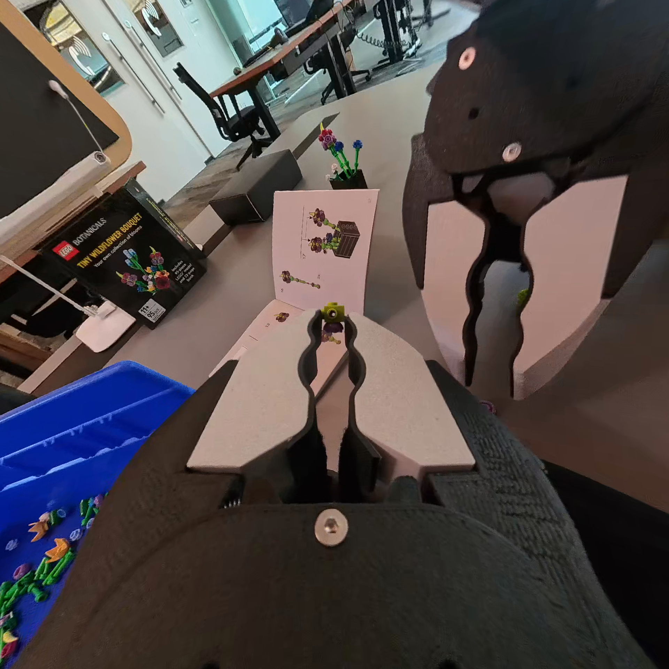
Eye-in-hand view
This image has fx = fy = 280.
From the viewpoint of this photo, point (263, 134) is 3069 millimetres away.
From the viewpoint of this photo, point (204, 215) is 589 millimetres away.
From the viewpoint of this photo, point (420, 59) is 2958 millimetres away.
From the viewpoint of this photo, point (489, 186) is 126 millimetres away.
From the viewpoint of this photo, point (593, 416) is 134 millimetres away.
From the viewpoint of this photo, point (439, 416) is 75 millimetres away.
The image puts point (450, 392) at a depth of 82 millimetres.
